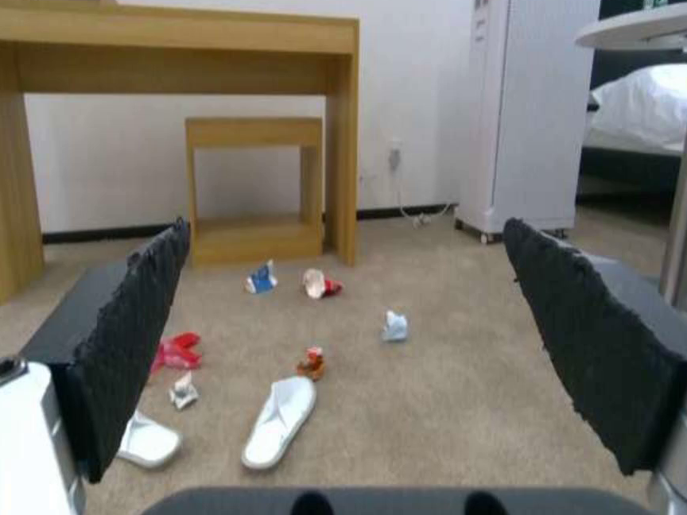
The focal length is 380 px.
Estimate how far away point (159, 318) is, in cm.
9.1
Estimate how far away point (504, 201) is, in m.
1.916
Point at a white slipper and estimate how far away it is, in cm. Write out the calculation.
Pixel: (289, 405)
Edges: (260, 469), (300, 376)
Apparent size = √((300 - 260)² + (469 - 376)²) = 101 px
Actual size ≈ 22.1 cm
Distance = focal length × actual size / apparent size = 380 × 22.1 / 101 = 83.1 cm
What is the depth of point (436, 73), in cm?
231.4
